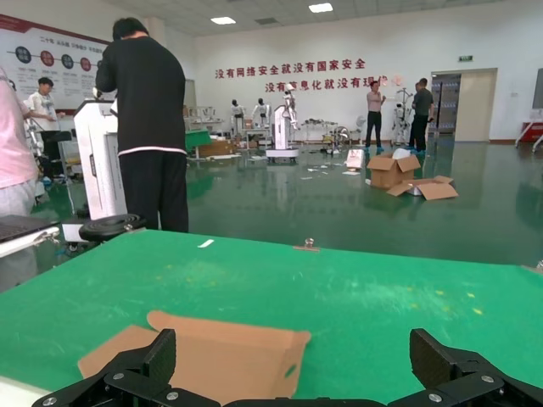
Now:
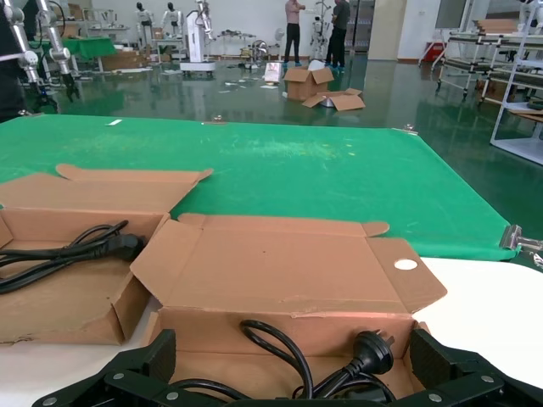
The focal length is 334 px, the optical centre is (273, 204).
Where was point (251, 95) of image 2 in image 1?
[333, 181]
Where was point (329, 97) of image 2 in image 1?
[416, 185]
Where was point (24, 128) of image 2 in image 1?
[126, 248]
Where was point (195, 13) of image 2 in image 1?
[282, 108]
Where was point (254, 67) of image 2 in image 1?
[335, 152]
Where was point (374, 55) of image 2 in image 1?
[462, 137]
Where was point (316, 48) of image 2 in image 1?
[399, 132]
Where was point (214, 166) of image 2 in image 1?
[310, 322]
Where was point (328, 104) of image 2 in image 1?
[416, 193]
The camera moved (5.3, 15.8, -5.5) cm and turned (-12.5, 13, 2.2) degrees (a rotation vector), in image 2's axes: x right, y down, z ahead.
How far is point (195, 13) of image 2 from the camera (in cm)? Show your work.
Match in image 1: (282, 108)
Lens distortion: small
Without the rotation = (282, 108) rotated by (12.5, -13, -2.2) degrees = (196, 20)
Parallax in y = 20 - 13 = 7 px, too small to triangulate
Estimated depth: about 549.6 cm
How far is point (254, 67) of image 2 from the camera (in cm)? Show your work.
Match in image 1: (335, 152)
Lens distortion: small
Without the rotation = (335, 152) rotated by (12.5, -13, -2.2) degrees = (256, 74)
Parallax in y = 74 - 67 = 7 px, too small to triangulate
Estimated depth: about 629.5 cm
